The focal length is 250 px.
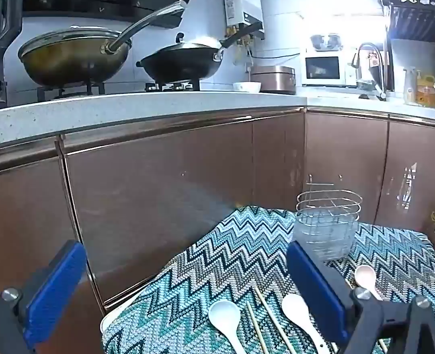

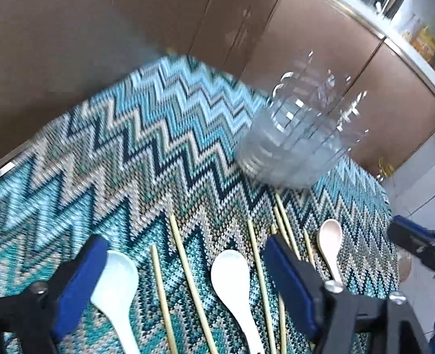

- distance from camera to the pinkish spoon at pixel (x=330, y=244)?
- Approximately 0.308 m.
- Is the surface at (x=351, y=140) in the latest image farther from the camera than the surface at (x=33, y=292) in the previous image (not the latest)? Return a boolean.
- True
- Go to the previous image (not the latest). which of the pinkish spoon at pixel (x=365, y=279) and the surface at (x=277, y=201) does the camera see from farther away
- The surface at (x=277, y=201).
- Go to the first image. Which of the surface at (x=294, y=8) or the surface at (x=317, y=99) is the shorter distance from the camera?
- The surface at (x=317, y=99).
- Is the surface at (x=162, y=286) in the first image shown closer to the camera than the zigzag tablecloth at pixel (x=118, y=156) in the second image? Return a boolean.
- False
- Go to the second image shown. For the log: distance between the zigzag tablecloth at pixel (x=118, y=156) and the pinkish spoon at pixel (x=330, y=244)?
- Approximately 0.299 m.
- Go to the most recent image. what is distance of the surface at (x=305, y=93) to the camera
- Approximately 0.282 m.
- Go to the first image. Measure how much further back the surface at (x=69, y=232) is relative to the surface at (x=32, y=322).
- Approximately 0.269 m.
